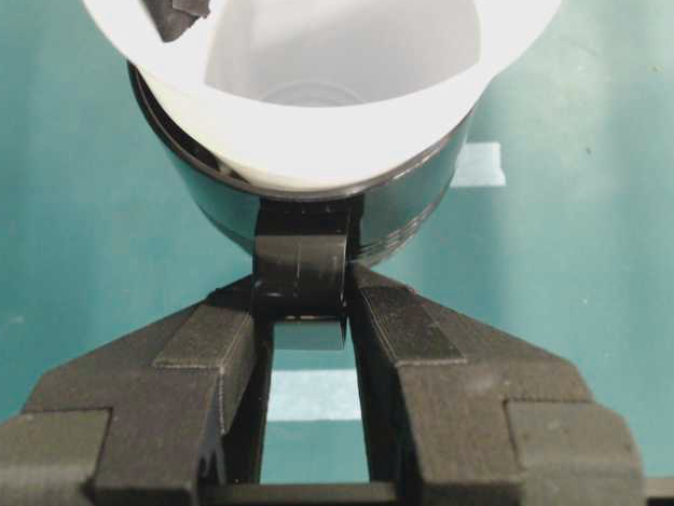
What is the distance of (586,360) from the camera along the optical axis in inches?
9.71

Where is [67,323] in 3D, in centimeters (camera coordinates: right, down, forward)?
(-10.1, 2.6, 25.5)

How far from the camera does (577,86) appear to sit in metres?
0.27

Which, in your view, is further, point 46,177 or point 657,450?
point 46,177

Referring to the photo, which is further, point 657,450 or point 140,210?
point 140,210

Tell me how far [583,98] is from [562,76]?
1.3 centimetres

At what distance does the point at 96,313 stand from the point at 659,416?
8.15 inches

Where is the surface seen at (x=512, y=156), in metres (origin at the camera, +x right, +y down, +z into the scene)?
(0.068, -0.037, 0.267)

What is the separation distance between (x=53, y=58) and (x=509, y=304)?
0.692ft

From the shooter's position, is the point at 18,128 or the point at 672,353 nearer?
the point at 672,353

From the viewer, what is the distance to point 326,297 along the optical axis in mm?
127

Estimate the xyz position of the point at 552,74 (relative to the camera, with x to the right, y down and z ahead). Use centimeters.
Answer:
(8.6, -7.1, 27.5)

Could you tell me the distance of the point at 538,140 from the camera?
268 mm

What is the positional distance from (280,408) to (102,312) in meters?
0.08

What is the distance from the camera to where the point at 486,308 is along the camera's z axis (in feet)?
0.83

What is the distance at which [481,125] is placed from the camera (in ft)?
0.89

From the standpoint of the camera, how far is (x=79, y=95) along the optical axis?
10.98 inches

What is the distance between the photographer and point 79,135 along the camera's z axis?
274 mm

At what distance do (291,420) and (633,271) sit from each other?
0.449 ft

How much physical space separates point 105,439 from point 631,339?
0.22m

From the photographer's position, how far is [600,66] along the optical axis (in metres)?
0.28
